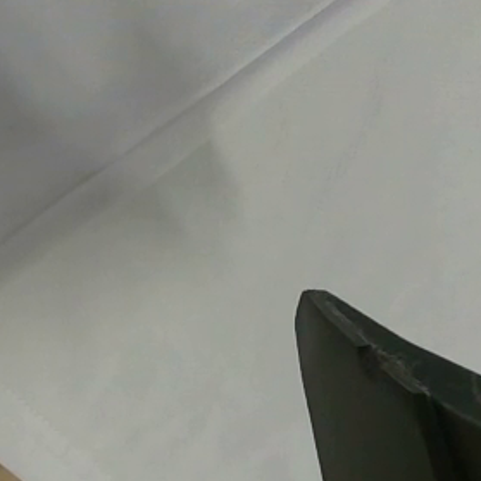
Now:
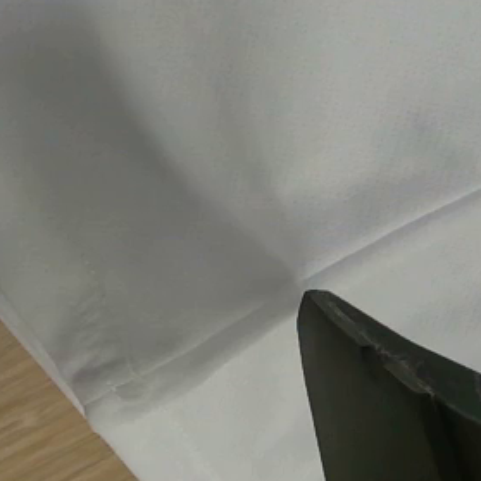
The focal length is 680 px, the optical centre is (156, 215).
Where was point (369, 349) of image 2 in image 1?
on the gripper
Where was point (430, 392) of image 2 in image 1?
on the gripper
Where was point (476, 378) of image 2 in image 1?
on the gripper
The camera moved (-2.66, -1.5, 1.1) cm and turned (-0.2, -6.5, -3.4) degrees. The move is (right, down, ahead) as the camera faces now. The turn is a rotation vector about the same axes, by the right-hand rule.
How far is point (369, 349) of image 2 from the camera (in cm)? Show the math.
Match in image 1: it moves with the camera, so can't triangulate
Depth by eye ~ 10.5 cm
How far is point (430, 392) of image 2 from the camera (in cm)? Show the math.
Match in image 1: it moves with the camera, so can't triangulate
Depth by eye ~ 8.7 cm
